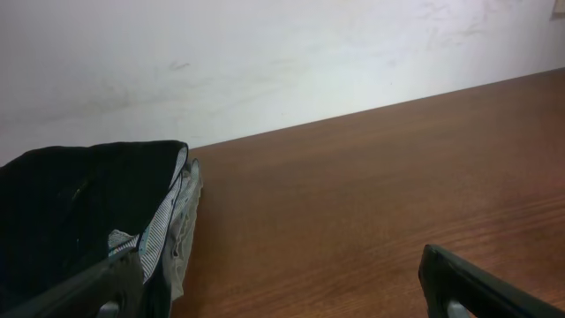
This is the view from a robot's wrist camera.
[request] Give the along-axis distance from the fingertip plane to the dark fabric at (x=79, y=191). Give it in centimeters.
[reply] 19.9
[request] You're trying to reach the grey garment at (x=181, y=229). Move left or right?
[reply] left
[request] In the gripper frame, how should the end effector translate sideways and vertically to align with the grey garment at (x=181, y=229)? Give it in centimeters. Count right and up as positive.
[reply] -12.2, -15.4
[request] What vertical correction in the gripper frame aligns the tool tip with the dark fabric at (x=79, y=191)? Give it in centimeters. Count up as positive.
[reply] -10.0
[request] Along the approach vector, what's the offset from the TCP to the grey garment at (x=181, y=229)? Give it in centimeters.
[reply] 20.0
